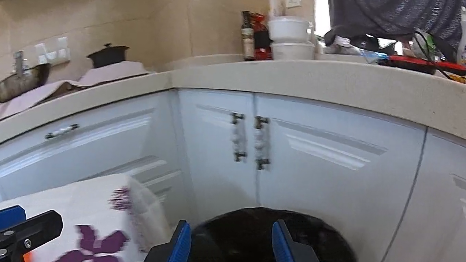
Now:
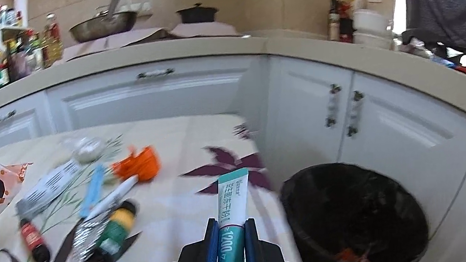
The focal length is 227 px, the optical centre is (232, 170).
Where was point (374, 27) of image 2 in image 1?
[292, 33]
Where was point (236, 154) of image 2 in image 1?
[99, 233]
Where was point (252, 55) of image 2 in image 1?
[158, 93]
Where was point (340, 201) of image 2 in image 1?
[253, 250]
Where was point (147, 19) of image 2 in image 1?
[64, 66]
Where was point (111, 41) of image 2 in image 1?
[24, 100]
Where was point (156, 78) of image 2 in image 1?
[64, 136]
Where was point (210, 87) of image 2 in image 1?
[118, 135]
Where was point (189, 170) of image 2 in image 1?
[55, 258]
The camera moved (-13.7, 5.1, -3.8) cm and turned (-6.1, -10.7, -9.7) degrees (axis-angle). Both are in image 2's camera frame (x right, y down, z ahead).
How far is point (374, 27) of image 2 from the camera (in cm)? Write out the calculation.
Same point in image 1: (292, 33)
Lens distortion: too large to triangulate
Depth by eye ≈ 64.8 cm
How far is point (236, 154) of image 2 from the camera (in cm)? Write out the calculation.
Same point in image 1: (99, 233)
Lens distortion: too large to triangulate
Depth by eye ≈ 32.5 cm
